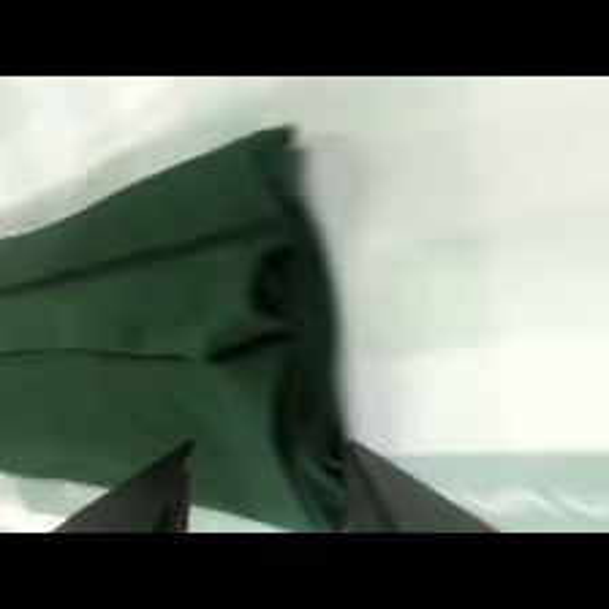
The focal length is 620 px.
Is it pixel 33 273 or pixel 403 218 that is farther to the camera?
pixel 33 273

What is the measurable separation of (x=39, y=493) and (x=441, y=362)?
0.36m

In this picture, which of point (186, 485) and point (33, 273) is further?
point (33, 273)

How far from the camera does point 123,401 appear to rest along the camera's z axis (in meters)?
0.34

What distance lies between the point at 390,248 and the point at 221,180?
0.263ft

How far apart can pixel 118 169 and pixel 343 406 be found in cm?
16.1

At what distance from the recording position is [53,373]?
379 mm

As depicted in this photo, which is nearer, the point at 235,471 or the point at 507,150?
the point at 507,150

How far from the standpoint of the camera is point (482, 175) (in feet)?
0.64

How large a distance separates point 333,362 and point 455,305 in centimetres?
6.2

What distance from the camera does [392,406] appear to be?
248 millimetres

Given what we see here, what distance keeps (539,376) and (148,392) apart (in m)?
0.20

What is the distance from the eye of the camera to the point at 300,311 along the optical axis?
25.8 centimetres

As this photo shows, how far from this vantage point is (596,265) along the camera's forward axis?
0.18 metres

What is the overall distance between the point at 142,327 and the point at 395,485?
184 millimetres

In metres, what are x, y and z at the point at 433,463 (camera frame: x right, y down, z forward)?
(0.066, 0.049, 0.244)

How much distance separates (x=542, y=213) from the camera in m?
0.19

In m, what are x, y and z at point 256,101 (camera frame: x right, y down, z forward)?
(-0.003, -0.091, 0.241)

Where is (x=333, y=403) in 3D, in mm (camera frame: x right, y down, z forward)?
(29, 28, 265)

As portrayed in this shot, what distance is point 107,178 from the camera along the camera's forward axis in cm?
31.7

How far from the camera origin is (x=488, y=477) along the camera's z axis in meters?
0.23
